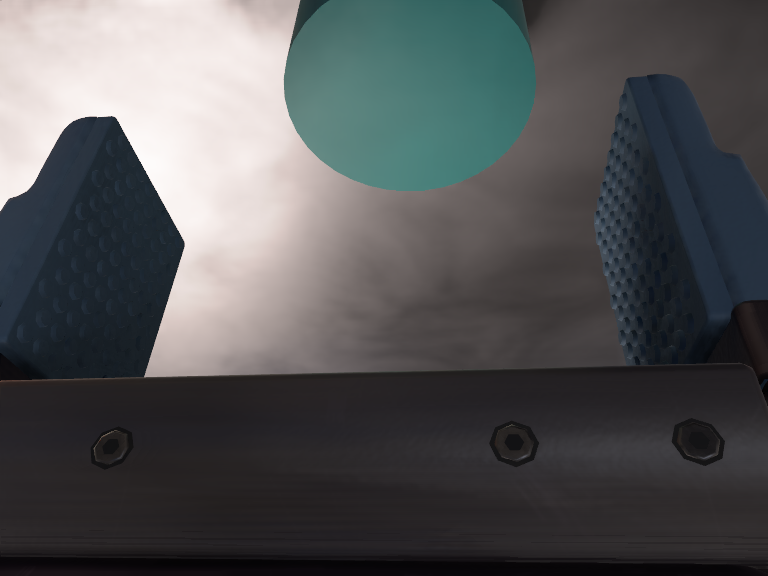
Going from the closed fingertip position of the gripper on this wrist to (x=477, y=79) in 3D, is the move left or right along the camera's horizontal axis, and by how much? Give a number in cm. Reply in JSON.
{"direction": "right", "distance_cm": 2.2}

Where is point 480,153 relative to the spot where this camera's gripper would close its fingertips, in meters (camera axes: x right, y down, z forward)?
(0.025, -0.007, 0.016)

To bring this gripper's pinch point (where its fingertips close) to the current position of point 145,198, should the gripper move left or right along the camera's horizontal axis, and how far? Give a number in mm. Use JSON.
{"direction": "left", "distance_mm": 48}

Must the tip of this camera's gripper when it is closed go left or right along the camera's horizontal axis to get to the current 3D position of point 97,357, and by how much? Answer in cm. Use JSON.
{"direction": "left", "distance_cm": 4.9}

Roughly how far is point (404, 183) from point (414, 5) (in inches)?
1.79

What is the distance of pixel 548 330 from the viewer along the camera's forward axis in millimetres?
256

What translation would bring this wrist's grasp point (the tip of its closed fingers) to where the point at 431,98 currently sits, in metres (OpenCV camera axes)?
(0.013, -0.017, 0.004)

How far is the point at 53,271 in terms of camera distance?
0.099 m

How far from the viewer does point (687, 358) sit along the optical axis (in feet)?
0.280

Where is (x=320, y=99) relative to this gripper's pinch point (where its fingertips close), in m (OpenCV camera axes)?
(-0.011, -0.017, 0.005)

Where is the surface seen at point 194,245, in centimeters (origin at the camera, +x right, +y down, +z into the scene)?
(-6.8, -1.5, 22.1)

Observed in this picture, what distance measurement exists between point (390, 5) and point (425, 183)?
4.6cm

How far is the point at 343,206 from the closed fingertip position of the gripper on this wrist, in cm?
7.5

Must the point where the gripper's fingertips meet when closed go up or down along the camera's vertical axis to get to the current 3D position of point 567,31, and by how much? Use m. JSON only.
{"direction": "up", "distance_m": 0.039}

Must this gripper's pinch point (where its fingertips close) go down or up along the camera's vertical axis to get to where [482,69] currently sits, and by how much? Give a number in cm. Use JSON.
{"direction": "up", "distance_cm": 2.1}

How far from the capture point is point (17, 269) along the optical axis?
0.096 m

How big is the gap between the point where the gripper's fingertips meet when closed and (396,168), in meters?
0.022

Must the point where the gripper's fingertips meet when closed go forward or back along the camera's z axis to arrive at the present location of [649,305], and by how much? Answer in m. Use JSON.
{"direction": "back", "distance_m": 0.028}

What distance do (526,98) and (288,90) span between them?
51 mm

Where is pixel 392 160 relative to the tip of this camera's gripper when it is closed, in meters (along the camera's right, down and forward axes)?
(0.005, -0.006, 0.018)
